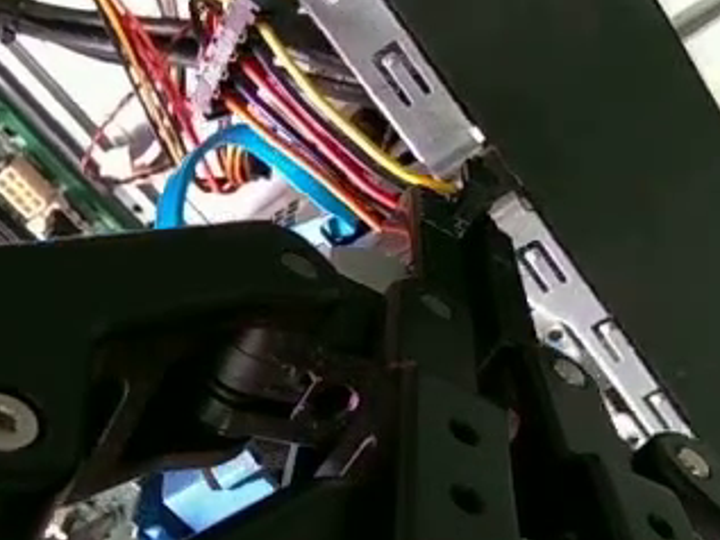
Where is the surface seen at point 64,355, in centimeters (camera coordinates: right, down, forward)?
(-2.7, 0.8, 8.1)

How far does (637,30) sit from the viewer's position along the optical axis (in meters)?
0.152

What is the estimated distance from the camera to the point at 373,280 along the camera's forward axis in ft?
0.446

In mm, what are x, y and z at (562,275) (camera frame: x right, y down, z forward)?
(40, 1, 178)

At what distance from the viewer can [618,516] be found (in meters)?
0.091

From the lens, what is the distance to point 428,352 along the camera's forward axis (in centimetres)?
10.9

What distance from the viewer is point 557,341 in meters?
0.197

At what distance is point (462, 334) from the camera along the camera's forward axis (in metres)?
0.118

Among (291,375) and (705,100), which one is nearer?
(291,375)

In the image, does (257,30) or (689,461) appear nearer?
(689,461)

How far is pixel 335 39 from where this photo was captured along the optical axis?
158mm

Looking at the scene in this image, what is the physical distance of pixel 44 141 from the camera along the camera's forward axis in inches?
13.23

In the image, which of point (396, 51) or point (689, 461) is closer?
point (689, 461)

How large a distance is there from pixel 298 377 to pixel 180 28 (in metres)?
0.182

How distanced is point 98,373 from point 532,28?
0.098 metres

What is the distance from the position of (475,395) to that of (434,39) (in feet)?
0.246

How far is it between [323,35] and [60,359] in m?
0.101

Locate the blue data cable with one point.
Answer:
(189, 173)
